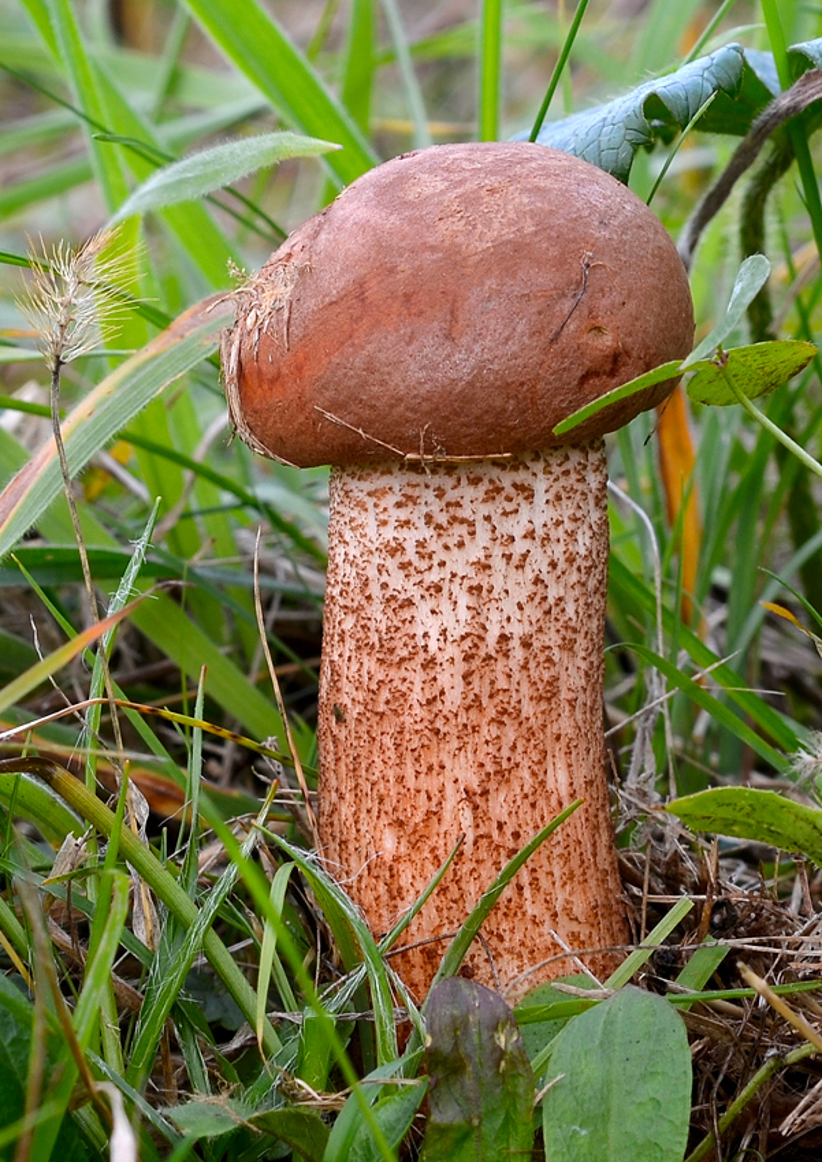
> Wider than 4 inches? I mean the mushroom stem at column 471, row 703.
nope
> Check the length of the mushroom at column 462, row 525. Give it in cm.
12.8 centimeters
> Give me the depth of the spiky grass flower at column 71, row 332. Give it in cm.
24.6 centimeters
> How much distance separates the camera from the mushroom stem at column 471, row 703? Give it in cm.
25.2 centimeters
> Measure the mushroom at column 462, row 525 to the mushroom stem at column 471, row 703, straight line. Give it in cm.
2.8 centimeters
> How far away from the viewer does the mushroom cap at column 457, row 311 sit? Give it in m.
0.232 meters
